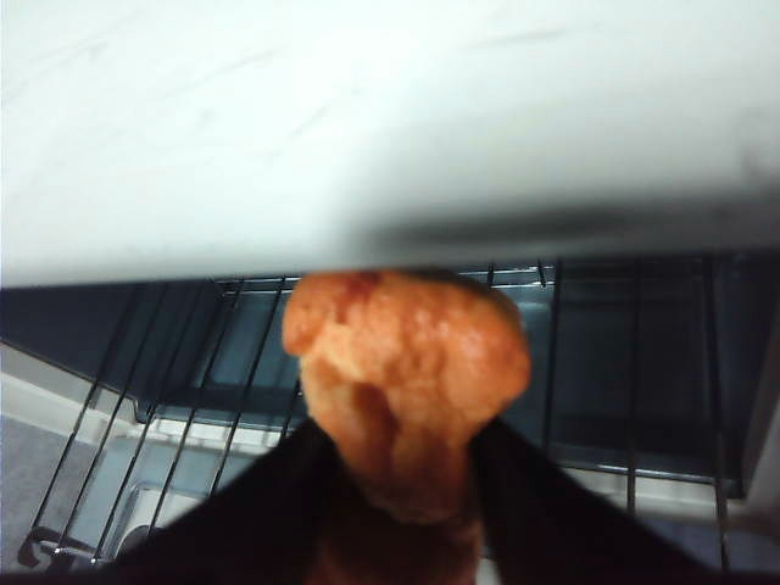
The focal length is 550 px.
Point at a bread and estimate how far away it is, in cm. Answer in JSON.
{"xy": [416, 356], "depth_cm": 9.5}
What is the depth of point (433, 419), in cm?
9.7
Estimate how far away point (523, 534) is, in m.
0.084
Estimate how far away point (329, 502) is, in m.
0.105
